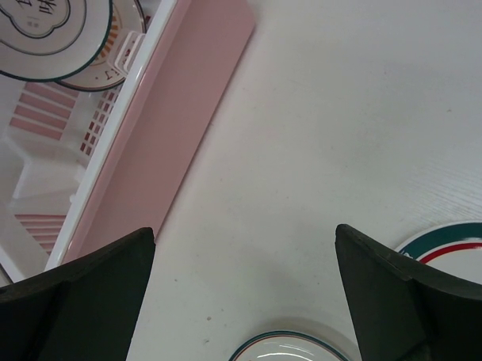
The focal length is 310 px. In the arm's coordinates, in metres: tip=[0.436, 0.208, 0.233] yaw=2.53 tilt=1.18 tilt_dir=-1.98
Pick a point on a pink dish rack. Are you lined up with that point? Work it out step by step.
Pink dish rack: pixel (93, 164)
Going straight down, the gripper lands at: (338, 253)
Error right in the picture ≈ -0.190 m
Error up in the picture ≈ 0.083 m
Picture right, in the arm's axes = (cos(yaw), sin(yaw)) = (cos(2.53), sin(2.53)) = (-0.819, 0.574)
Picture up, in the arm's axes = (-sin(yaw), cos(yaw)) = (-0.574, -0.819)
Move = error right × picture right + error up × picture up = -0.190 × (-0.819, 0.574) + 0.083 × (-0.574, -0.819) = (0.108, -0.177) m
New position = tip + move = (0.436, 0.208) + (0.108, -0.177) = (0.544, 0.031) m
Distance to move = √(0.108² + (-0.177)²) = 0.207 m
Lined up (within 0.02 m)? 0.207 ≥ 0.02, so no
